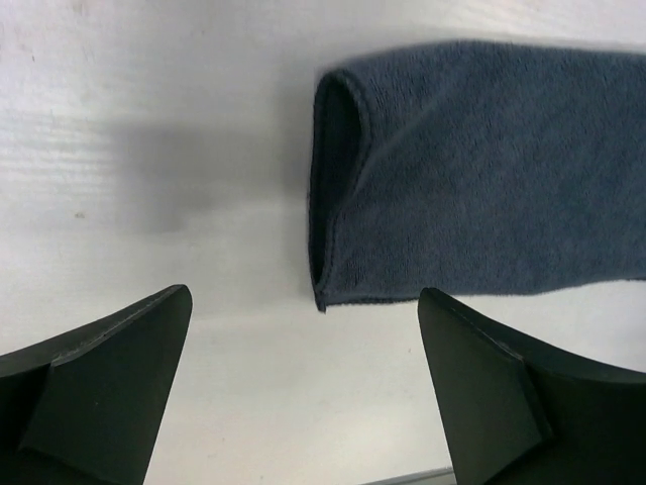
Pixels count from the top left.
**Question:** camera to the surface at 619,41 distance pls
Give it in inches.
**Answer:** 7.0 in

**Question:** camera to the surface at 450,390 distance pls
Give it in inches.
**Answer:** 4.5 in

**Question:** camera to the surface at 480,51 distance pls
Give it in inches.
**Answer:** 6.4 in

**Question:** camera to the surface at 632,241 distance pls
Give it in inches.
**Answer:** 10.2 in

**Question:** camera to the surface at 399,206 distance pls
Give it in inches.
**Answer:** 7.7 in

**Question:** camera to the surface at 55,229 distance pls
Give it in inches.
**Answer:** 6.0 in

